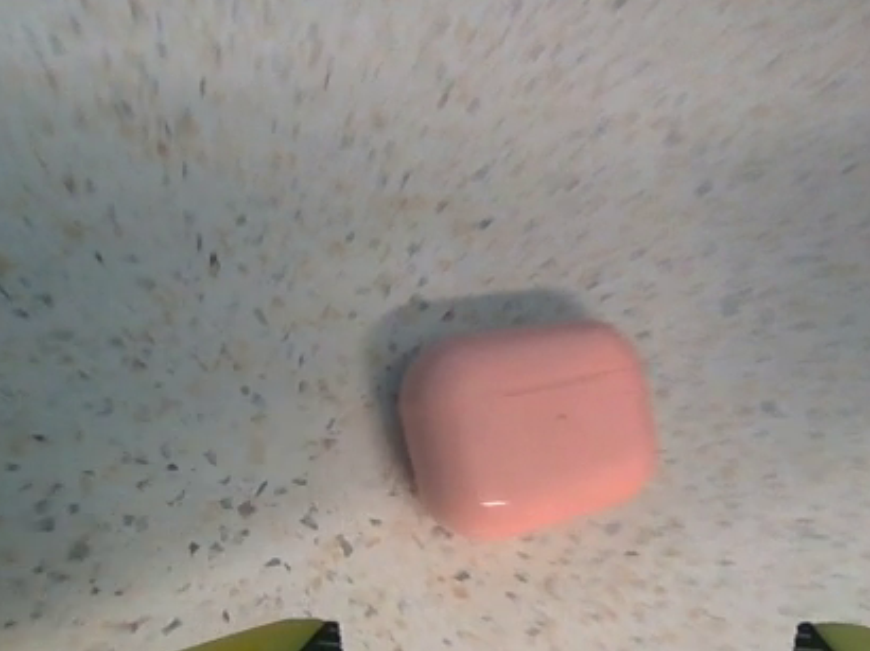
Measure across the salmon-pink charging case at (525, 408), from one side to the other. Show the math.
Real span ≈ 4.2 cm
Edge pixels: (512, 329), (545, 523)
Apparent span = √((545 - 512)² + (523 - 329)²) = 197 px
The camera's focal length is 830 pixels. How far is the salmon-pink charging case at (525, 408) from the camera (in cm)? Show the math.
Distance from the camera = focal length × real span / apparent span = 830 × 4.2 / 197 = 17.7 cm
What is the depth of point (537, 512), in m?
0.175
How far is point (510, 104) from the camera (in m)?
0.215
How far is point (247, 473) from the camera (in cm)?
16.2
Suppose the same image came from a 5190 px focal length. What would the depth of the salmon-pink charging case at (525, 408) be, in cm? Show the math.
Distance from the camera = focal length × real span / apparent span = 5190 × 4.2 / 197 = 110.6 cm
